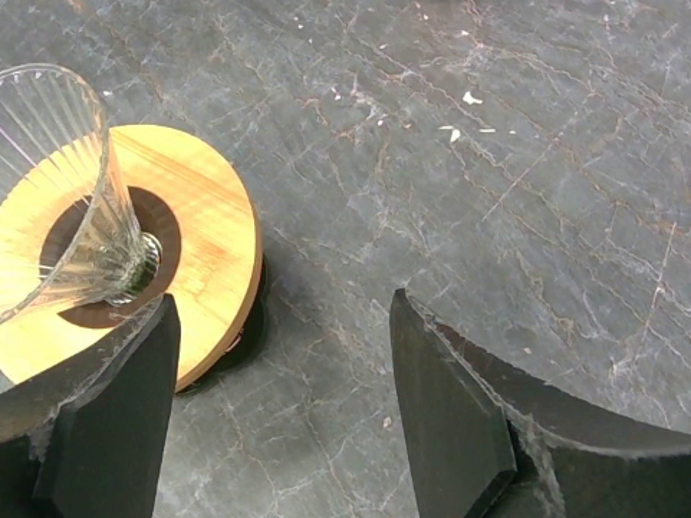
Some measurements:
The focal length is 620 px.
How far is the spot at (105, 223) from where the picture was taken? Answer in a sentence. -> I'd say 0.189 m.
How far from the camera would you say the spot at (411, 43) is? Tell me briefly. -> About 0.372 m.
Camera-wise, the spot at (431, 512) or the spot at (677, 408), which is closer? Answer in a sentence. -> That would be the spot at (431, 512).
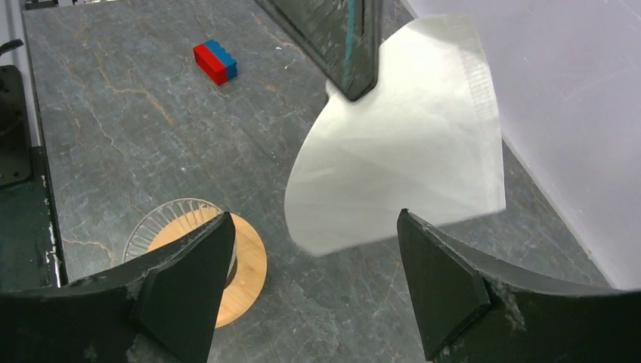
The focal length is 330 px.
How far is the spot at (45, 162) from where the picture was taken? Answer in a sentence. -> I'd say 0.439 m.
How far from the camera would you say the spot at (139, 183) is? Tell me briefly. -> About 0.448 m.
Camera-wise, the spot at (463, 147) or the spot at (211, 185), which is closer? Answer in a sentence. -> That would be the spot at (463, 147).
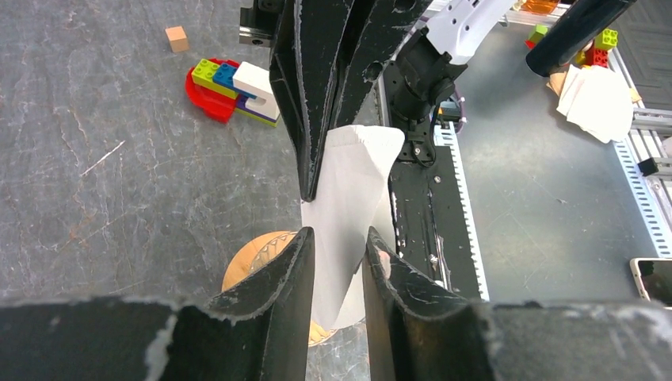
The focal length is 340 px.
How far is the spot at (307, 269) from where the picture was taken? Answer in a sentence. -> I'd say 0.115 m.
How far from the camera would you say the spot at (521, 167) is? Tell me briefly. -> About 0.586 m.
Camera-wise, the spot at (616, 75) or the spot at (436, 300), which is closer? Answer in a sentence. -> That would be the spot at (436, 300).
